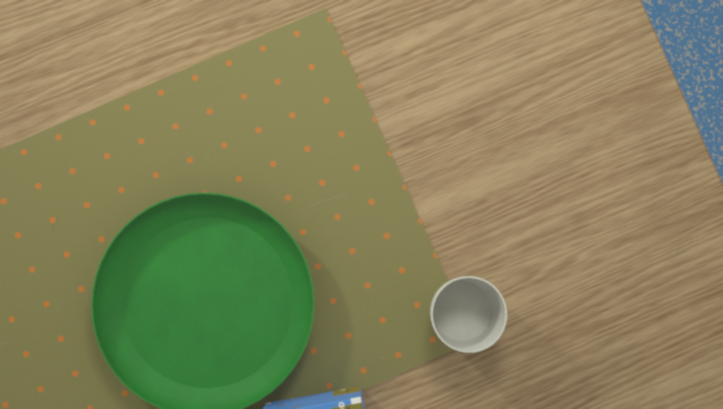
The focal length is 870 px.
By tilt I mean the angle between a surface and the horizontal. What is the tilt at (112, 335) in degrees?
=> 38 deg.
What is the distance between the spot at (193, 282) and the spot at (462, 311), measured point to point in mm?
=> 199 mm.
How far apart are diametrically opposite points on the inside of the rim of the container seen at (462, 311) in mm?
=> 50 mm.
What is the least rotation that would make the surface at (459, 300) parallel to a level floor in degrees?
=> 0 deg.
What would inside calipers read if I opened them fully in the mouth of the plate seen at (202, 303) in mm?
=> 157 mm.
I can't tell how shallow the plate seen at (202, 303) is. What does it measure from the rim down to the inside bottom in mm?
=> 19 mm.
